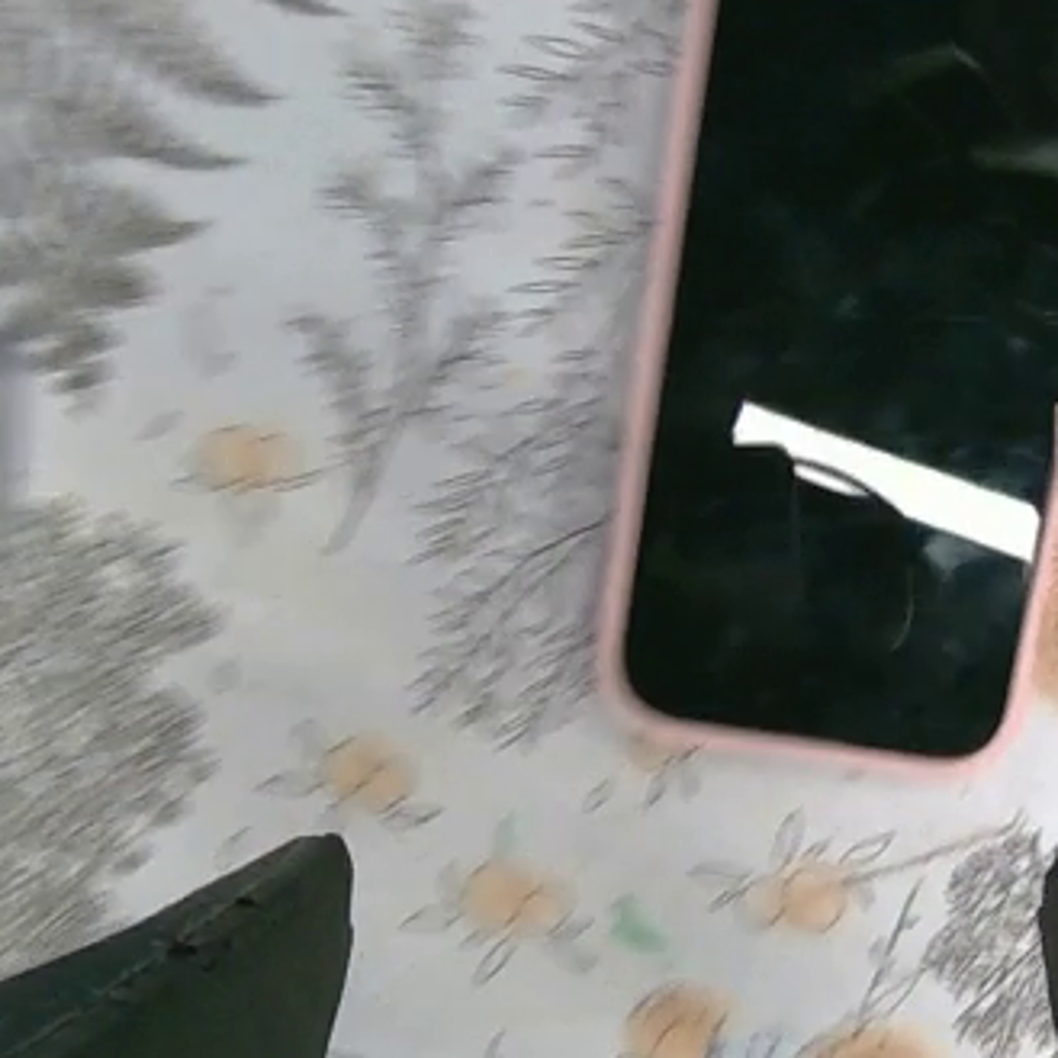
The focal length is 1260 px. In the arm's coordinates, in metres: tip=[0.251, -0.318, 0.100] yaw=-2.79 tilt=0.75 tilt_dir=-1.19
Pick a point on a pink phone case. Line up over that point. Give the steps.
Pink phone case: pixel (628, 503)
Spot straight below the gripper: (701, 759)
Gap right in the image ~ -0.014 m
Gap up in the image ~ 0.047 m
Image right, in the arm's axes = (cos(yaw), sin(yaw)) = (cos(-2.79), sin(-2.79)) = (-0.939, -0.344)
Image up, in the arm's axes = (-sin(yaw), cos(yaw)) = (0.344, -0.939)
Move = gap right * image right + gap up * image up = -0.014 * (-0.939, -0.344) + 0.047 * (0.344, -0.939) = (0.029, -0.039) m
New position = tip + move = (0.251, -0.318) + (0.029, -0.039) = (0.280, -0.357) m
Length of the move = sqrt(0.029**2 + (-0.039)**2) = 0.049 m
Lined up before moving (within 0.02 m)? 0.049 >= 0.02, so no
